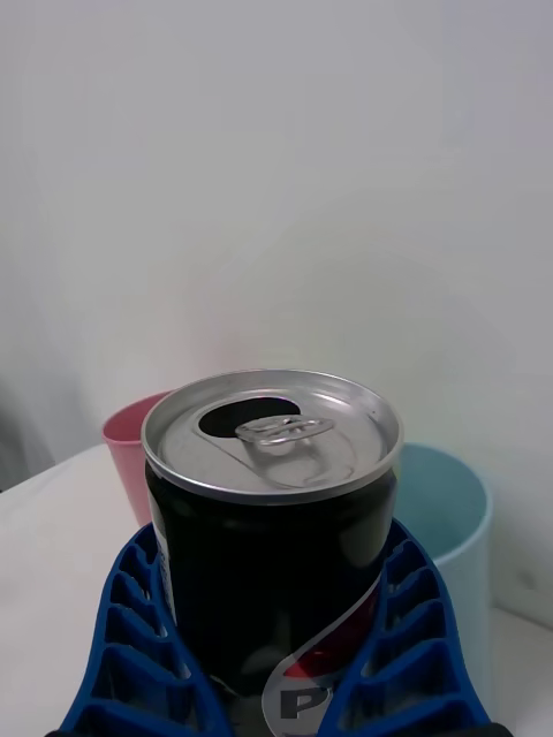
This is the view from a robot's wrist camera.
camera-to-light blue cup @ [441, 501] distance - 386 mm.
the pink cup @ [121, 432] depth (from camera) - 617 mm.
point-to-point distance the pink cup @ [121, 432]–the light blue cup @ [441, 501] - 420 mm.
